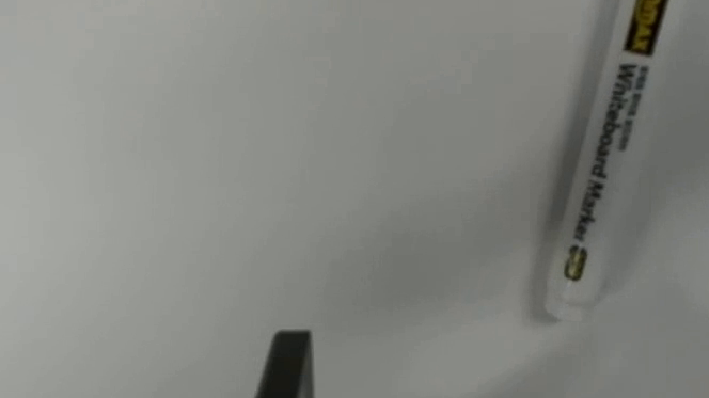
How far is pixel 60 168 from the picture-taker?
195 mm

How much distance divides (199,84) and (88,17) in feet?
0.091

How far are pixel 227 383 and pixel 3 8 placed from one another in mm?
110

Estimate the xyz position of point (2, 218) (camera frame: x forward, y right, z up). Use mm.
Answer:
(199, -88, -5)

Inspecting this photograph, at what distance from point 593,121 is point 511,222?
34mm

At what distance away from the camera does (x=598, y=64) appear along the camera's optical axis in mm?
188

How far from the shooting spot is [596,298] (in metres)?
0.194

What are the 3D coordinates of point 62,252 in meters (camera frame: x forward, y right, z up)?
(0.203, -0.075, -0.014)

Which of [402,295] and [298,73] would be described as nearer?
[298,73]

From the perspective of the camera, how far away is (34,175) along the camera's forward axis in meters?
0.196

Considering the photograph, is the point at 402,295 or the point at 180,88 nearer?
the point at 180,88

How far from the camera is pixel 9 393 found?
21.8cm

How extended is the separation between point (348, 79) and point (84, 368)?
0.355ft

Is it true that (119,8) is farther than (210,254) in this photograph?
No

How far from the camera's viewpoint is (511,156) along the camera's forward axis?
195 mm

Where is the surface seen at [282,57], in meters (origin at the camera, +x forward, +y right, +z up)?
(0.187, -0.017, 0.033)

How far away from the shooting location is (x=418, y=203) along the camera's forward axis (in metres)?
0.200

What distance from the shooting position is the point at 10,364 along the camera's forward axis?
21.4 cm

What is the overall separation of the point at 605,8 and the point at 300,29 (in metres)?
0.070

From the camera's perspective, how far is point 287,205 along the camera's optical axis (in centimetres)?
20.0

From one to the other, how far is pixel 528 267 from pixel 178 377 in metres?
0.101
